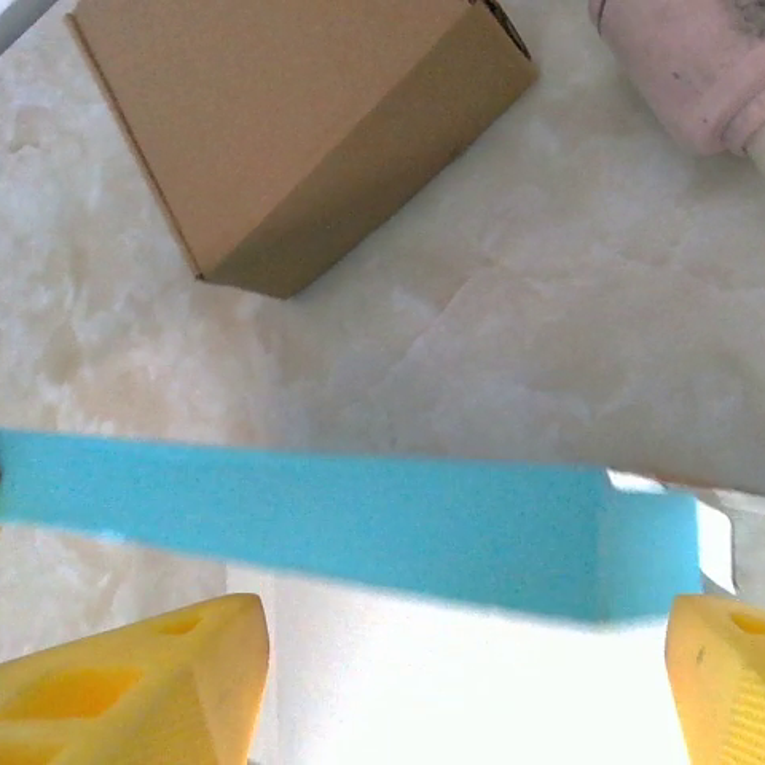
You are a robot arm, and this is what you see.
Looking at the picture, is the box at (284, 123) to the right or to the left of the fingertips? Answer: left
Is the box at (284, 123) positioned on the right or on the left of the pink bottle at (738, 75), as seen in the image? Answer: left
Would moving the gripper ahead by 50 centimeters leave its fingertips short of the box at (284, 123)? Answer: nope
